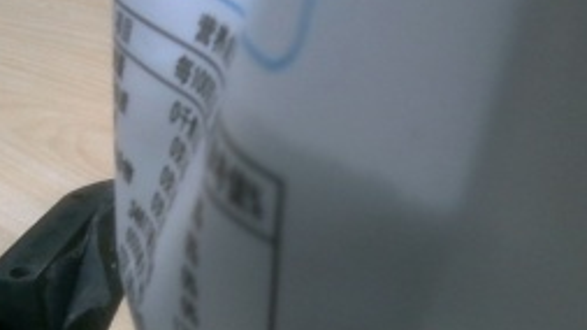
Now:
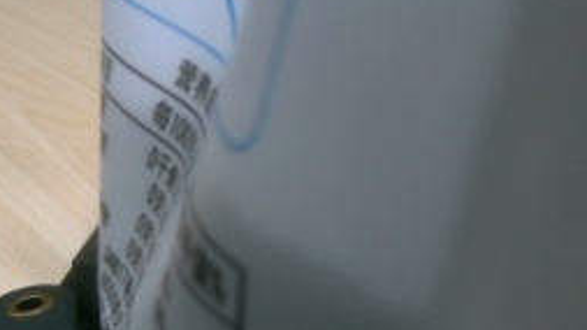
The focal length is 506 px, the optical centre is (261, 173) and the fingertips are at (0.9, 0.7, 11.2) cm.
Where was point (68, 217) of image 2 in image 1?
[17, 197]
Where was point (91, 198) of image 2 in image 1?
[40, 173]
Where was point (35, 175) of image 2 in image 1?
out of view
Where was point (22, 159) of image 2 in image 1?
out of view
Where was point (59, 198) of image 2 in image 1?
[4, 180]
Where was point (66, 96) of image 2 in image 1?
out of view
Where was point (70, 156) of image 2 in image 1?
[10, 138]
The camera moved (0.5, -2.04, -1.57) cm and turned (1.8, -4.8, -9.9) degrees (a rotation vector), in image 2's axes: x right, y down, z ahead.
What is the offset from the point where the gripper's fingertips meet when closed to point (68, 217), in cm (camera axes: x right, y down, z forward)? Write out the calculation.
Match in image 1: (17, 197)
Lens distortion: small
With the camera's turn undone = (17, 197) rotated by (-1.8, 4.8, 9.9) degrees = (65, 174)
Disparity in y = 174 - 217 = -43 px
Pixels from centre = 174 - 173 = 1 px
Depth = (focal length × move down - pixels from centre × move ahead) / disparity = (506 × (-2.04) - 1 × (-1.57)) / (-43) = (-1032.24 - (-1.57)) / (-43) = -1030.67 / (-43) = 24.0 cm
Right of the camera = (x - centre x) × depth / focal length = (68 - 261) × 24.0 / 506 = -9.2 cm
Down from the camera = (y - centre y) × depth / focal length = (217 - 173) × 24.0 / 506 = 2.1 cm
Offset = (right, down, depth) - fingertips = (-9.2, 2.1, 24.0) - (0.9, 0.7, 11.2) = (-10.1, 1.4, 12.8) cm
Between the fingers? no
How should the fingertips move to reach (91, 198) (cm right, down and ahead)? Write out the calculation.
Match in image 1: (40, 173)
Lens distortion: small
With the camera's turn undone = (40, 173) rotated by (-1.8, 4.8, 9.9) degrees = (91, 155)
Disparity in y = 155 - 198 = -43 px
Pixels from centre = 155 - 173 = -18 px
Depth = (focal length × move down - pixels from centre × move ahead) / disparity = (506 × (-2.04) - (-18) × (-1.57)) / (-43) = (-1032.24 - 28.26) / (-43) = -1060.5 / (-43) = 24.7 cm
Right of the camera = (x - centre x) × depth / focal length = (91 - 261) × 24.7 / 506 = -8.3 cm
Down from the camera = (y - centre y) × depth / focal length = (198 - 173) × 24.7 / 506 = 1.2 cm
Offset = (right, down, depth) - fingertips = (-8.3, 1.2, 24.7) - (0.9, 0.7, 11.2) = (-9.2, 0.5, 13.5) cm
Between the fingers? no
